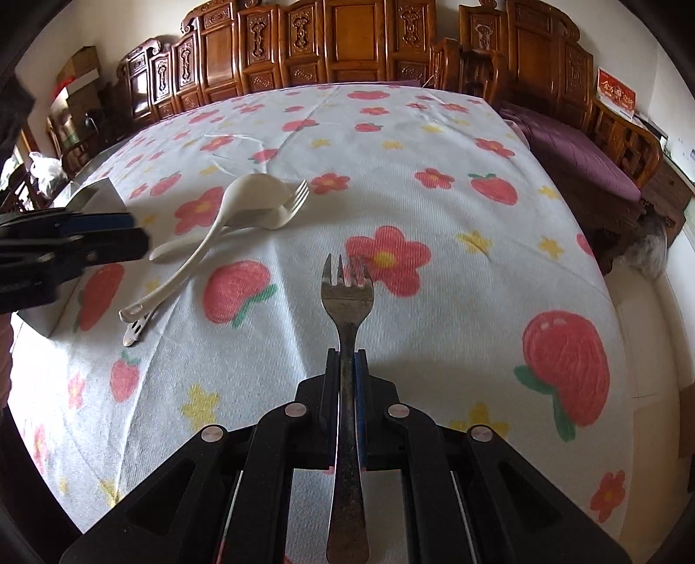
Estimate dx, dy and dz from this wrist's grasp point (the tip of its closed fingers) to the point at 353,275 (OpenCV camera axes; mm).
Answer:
(3, -46, 20)

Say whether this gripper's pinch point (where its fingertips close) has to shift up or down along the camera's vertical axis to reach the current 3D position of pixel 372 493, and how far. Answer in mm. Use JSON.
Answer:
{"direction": "down", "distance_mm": 52}

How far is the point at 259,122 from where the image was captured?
34.6 centimetres

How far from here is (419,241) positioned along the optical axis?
6.85 inches

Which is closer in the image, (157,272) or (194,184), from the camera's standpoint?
(157,272)

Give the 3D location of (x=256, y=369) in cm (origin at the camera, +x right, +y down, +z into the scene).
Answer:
(-4.7, 4.0, 13.1)

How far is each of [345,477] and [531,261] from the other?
0.180 meters

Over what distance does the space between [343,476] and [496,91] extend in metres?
0.763

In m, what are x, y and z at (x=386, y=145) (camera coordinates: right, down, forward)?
(0.044, -0.162, 0.259)

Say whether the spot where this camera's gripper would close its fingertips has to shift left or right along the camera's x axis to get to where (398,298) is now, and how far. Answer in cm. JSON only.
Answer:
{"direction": "right", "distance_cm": 2.9}

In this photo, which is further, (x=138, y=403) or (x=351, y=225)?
(x=351, y=225)

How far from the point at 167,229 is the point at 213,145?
195 millimetres

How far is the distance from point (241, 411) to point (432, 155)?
27.8 cm

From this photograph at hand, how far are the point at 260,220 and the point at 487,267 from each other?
16.5cm

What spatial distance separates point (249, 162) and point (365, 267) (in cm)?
20.7

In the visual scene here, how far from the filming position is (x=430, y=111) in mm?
334

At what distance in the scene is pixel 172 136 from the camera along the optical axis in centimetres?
40.7

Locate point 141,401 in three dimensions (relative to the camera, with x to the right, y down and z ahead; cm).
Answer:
(-12.7, 6.7, 11.9)

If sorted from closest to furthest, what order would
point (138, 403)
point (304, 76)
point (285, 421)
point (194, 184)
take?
point (285, 421) → point (138, 403) → point (194, 184) → point (304, 76)

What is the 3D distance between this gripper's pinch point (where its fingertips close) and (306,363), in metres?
0.021

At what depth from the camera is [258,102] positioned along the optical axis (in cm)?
44.0

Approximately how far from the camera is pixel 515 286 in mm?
148

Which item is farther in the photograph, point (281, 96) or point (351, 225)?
point (281, 96)

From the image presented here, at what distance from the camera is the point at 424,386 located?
120 mm

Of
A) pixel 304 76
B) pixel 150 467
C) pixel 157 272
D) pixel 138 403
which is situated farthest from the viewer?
pixel 304 76

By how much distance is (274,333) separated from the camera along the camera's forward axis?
142 mm

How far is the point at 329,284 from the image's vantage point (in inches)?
5.74
